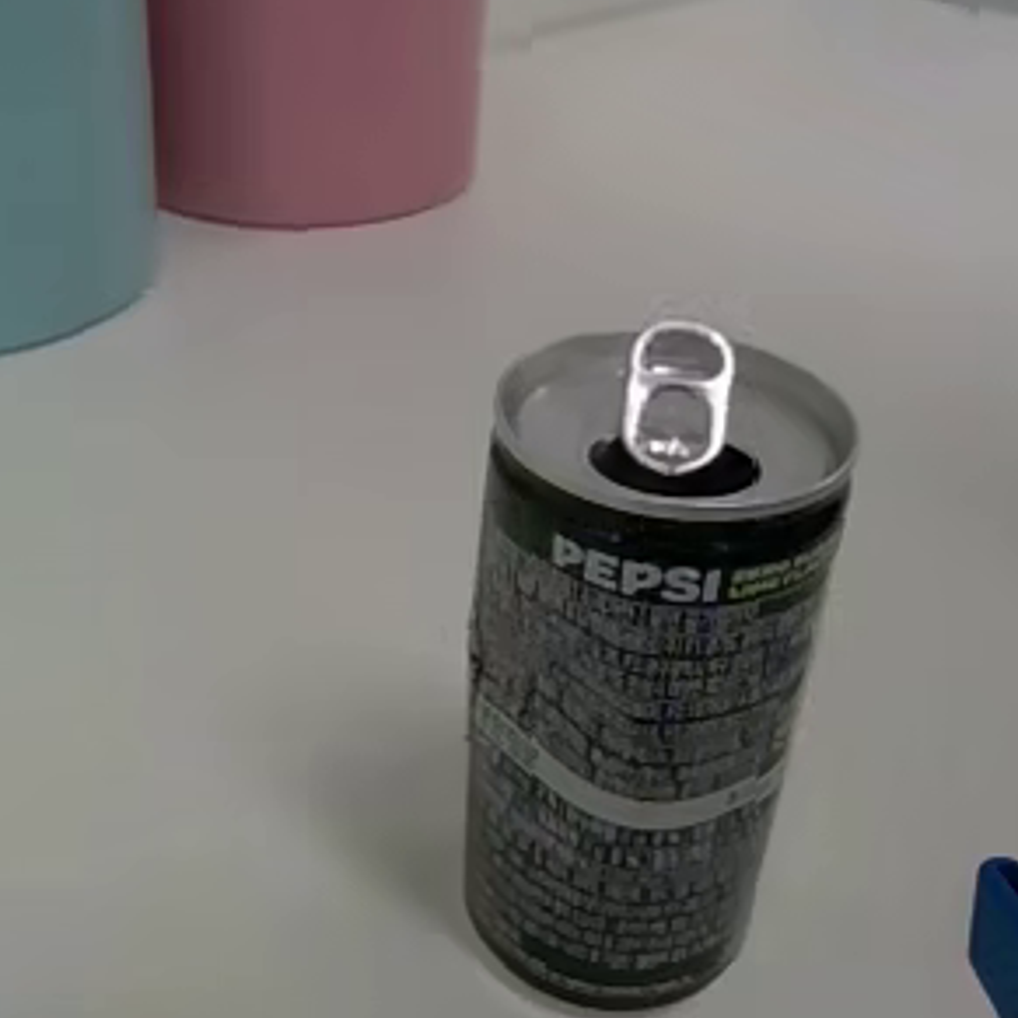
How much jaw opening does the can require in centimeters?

5.1cm.

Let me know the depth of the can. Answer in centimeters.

19.3cm.

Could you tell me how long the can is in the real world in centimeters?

11.6cm.

